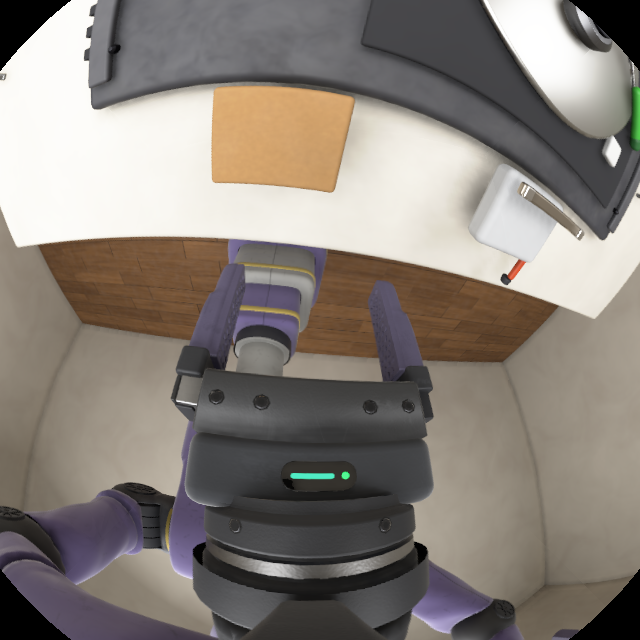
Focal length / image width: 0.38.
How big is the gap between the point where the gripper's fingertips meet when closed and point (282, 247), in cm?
48.2

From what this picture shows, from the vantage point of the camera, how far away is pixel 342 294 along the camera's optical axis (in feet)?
4.626

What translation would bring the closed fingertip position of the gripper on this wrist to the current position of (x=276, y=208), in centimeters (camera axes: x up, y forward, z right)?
(11.9, 15.0, -4.9)

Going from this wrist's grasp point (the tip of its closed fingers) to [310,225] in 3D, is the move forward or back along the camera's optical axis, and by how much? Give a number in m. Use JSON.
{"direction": "forward", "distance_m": 0.171}

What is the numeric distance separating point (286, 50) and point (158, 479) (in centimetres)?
181.6

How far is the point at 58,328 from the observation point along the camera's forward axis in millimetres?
1232

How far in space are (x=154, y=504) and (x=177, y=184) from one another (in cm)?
42.8

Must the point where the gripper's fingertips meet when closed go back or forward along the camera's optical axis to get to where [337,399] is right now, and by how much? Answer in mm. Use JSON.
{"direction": "back", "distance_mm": 61}

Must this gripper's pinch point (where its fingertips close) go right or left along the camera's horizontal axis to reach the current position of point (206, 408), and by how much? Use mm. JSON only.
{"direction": "left", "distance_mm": 26}

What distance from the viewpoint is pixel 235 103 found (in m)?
0.114

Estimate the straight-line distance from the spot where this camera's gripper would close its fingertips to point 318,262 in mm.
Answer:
504

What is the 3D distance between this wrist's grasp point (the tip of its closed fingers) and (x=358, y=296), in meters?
1.321

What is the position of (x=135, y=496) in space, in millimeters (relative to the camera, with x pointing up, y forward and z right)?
(-237, 199, -248)

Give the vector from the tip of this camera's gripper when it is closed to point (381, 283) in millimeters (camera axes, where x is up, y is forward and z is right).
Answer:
(-1, -3, 38)

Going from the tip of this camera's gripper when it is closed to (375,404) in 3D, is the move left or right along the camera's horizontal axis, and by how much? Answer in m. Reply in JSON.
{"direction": "right", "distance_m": 0.022}

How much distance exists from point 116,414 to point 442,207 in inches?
80.18

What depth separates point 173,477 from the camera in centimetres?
108.9

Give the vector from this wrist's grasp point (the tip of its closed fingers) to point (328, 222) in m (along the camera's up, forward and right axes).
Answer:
(0.105, 0.168, 0.016)

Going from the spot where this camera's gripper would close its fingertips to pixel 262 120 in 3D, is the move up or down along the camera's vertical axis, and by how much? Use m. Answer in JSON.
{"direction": "up", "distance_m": 0.118}

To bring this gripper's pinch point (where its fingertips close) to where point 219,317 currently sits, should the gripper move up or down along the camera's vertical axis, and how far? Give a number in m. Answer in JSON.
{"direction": "down", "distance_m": 0.019}
